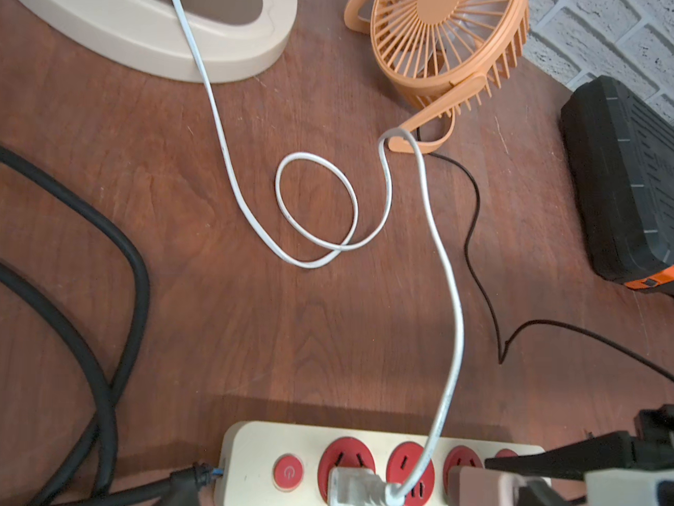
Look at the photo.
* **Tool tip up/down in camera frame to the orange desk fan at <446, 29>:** up
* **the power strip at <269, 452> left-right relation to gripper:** left
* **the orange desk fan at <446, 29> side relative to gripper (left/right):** right
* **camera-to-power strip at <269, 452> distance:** 18 centimetres
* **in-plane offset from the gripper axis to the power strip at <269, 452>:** left 5 centimetres and down 6 centimetres
